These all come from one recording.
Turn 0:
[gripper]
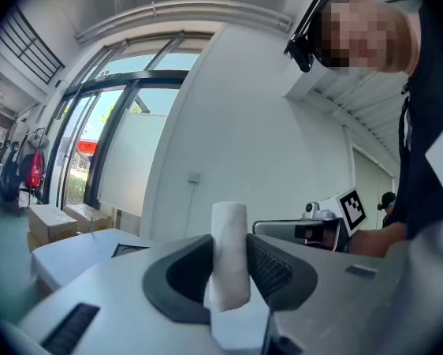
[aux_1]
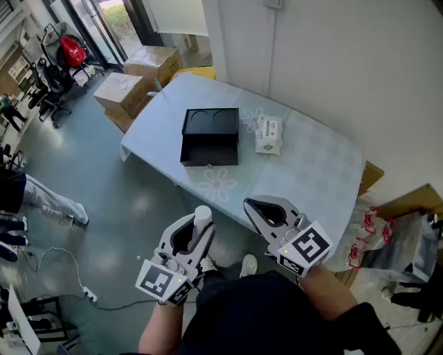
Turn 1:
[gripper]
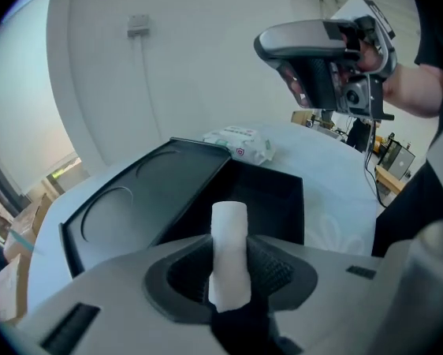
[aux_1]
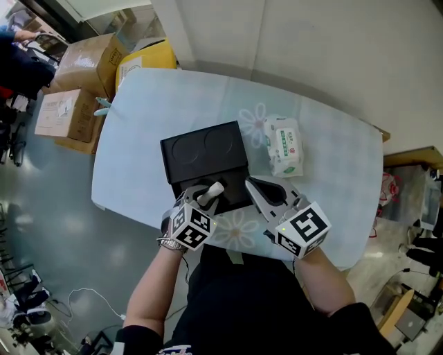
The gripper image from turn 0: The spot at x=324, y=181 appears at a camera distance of 101 cm.
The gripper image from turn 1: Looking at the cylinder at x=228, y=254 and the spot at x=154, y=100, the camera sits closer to the cylinder at x=228, y=254.
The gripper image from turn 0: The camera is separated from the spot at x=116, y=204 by 116 cm.
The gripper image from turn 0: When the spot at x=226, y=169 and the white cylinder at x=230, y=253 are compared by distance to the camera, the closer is the white cylinder at x=230, y=253.
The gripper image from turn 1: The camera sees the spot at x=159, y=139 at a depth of 53 cm.
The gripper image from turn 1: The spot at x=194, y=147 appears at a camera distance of 23 cm.
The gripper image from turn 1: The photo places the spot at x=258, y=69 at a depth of 58 cm.
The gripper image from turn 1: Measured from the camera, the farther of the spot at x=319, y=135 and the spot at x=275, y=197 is the spot at x=319, y=135.
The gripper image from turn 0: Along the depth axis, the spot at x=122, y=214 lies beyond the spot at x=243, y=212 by 129 cm.
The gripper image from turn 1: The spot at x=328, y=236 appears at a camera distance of 14 cm.
